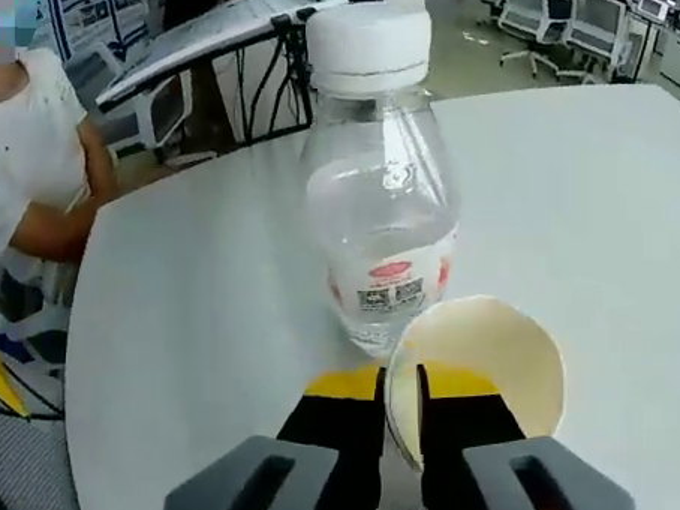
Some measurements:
Answer this for the image: the point at (504,62) closer to the camera than the point at (333,89)? Return a boolean. false
How far is the point at (504,62) to the point at (391,162)? 304.8 centimetres
How far is the point at (556,287) from me, looking through this camera? 18.8 centimetres
